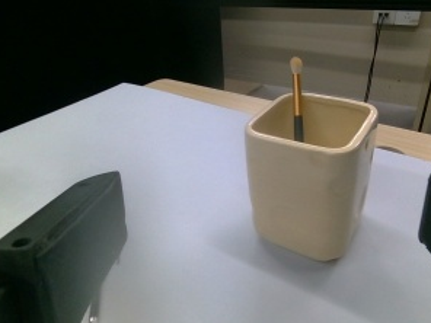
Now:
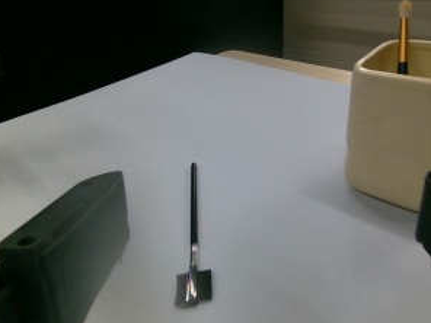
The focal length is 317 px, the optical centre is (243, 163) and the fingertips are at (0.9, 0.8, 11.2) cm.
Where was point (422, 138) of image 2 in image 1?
[310, 199]
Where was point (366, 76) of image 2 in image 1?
[255, 139]
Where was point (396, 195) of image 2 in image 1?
[300, 246]
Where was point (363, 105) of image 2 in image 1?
[257, 166]
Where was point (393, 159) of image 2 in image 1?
[290, 215]
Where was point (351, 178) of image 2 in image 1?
[259, 229]
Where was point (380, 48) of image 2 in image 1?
[275, 104]
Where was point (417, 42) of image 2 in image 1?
[310, 96]
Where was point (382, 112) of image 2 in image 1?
[273, 173]
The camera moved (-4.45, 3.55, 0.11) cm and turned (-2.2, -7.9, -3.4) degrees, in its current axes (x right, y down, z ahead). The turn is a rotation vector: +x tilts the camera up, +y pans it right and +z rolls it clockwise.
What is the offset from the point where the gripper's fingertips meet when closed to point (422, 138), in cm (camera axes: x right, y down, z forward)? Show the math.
Match in image 1: (310, 199)
Lens distortion: small
Without the rotation = (310, 199) rotated by (2.2, 7.9, 3.4) degrees = (355, 193)
Disparity in x = 355 - 422 = -67 px
Pixels from centre = 355 - 243 = 112 px
Depth = (focal length · move right - pixels from centre · move ahead) / disparity = (317 · (-4.45) - 112 · 0.11) / (-67) = (-1410.65 - 12.32) / (-67) = -1422.97 / (-67) = 21.2 cm
Right of the camera = (x - centre x) · depth / focal length = (422 - 243) · 21.2 / 317 = 12.0 cm
Down from the camera = (y - centre y) · depth / focal length = (138 - 163) · 21.2 / 317 = -1.7 cm
Offset = (right, down, depth) - fingertips = (12.0, -1.7, 21.2) - (0.9, 0.8, 11.2) = (11.1, -2.5, 10.0) cm
Is that point where the fingertips would close? no
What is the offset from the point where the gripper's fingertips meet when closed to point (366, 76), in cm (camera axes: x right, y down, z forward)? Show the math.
Match in image 1: (255, 139)
Lens distortion: small
Without the rotation = (255, 139) rotated by (2.2, 7.9, 3.4) degrees = (301, 128)
Disparity in x = 301 - 366 = -65 px
Pixels from centre = 301 - 243 = 58 px
Depth = (focal length · move right - pixels from centre · move ahead) / disparity = (317 · (-4.45) - 58 · 0.11) / (-65) = (-1410.65 - 6.38) / (-65) = -1417.03 / (-65) = 21.8 cm
Right of the camera = (x - centre x) · depth / focal length = (366 - 243) · 21.8 / 317 = 8.5 cm
Down from the camera = (y - centre y) · depth / focal length = (76 - 163) · 21.8 / 317 = -6.0 cm
Offset = (right, down, depth) - fingertips = (8.5, -6.0, 21.8) - (0.9, 0.8, 11.2) = (7.6, -6.8, 10.6) cm
Is that point where the fingertips would close? no
